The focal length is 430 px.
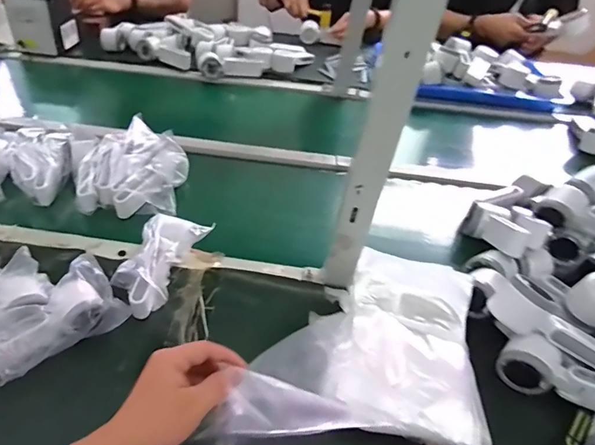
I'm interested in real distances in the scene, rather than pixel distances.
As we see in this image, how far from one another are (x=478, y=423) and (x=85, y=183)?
26.06 inches

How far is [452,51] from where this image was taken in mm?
1241

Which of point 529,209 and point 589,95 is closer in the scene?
point 529,209

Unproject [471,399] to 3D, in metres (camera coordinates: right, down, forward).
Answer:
(0.189, 0.198, 0.498)

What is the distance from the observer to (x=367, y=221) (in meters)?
0.57

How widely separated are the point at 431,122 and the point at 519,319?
0.76 m

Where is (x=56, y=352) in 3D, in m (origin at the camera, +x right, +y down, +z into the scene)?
(-0.288, 0.156, 0.473)

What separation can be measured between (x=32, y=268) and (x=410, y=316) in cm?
48.4

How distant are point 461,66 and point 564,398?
0.90 metres

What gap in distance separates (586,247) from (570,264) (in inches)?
1.97

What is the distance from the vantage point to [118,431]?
1.066 feet

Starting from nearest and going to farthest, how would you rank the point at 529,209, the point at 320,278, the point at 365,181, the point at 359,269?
1. the point at 365,181
2. the point at 359,269
3. the point at 320,278
4. the point at 529,209

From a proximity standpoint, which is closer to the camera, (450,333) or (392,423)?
(392,423)

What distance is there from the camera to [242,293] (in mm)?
601

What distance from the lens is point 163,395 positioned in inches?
13.46

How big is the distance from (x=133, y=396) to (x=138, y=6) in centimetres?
142.2

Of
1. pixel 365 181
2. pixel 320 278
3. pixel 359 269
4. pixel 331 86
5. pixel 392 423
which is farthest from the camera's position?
pixel 331 86

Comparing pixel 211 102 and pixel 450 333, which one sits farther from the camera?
pixel 211 102

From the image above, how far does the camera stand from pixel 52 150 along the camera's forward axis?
750 millimetres

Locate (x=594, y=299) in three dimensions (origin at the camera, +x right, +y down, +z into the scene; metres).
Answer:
(0.358, 0.098, 0.585)

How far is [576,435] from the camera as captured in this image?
517mm

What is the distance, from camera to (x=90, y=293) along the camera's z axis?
50.5 centimetres

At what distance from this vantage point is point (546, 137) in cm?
161.2
